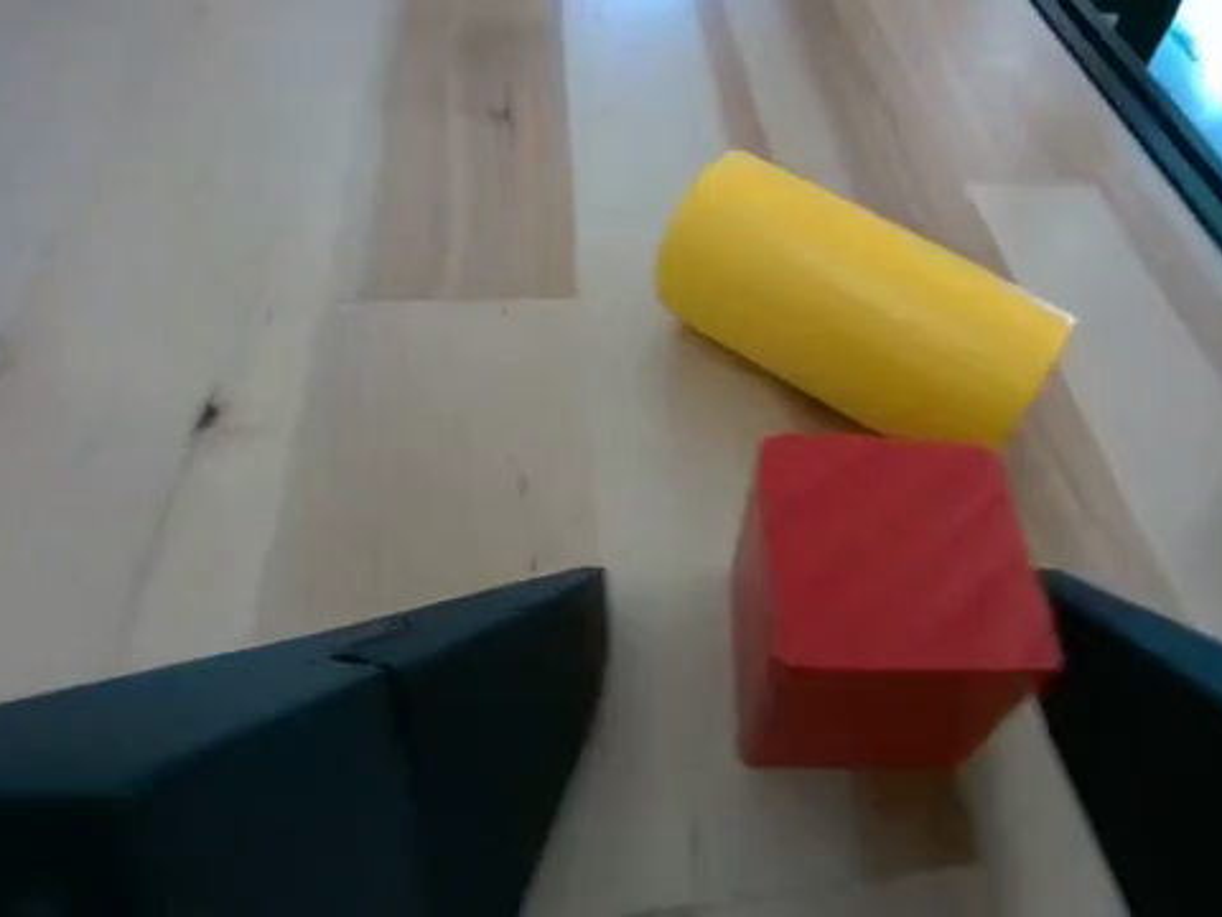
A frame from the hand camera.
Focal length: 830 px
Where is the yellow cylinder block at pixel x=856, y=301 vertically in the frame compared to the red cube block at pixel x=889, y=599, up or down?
up
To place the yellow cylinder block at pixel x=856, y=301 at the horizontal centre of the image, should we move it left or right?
left
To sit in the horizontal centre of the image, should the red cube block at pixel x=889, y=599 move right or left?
left
